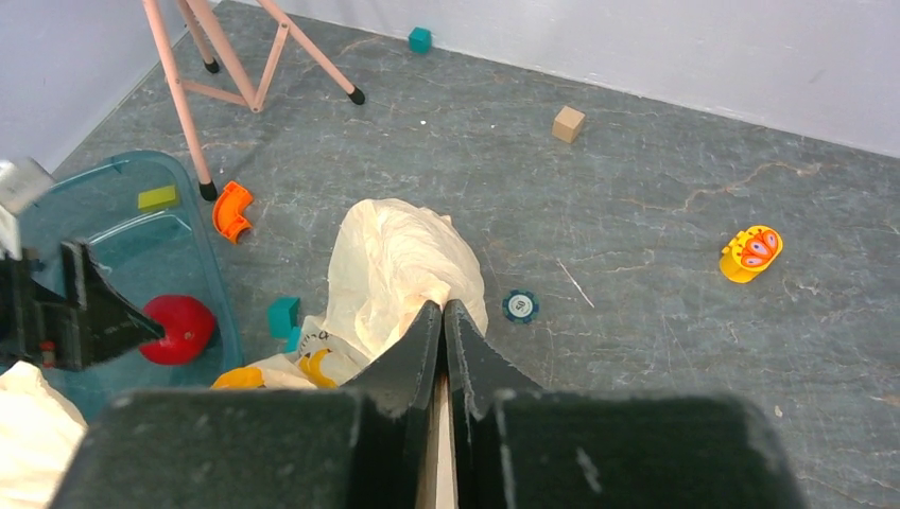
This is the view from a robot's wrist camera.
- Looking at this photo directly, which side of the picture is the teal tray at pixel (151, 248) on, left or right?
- left
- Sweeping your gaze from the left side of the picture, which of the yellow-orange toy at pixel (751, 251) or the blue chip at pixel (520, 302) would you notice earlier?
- the blue chip
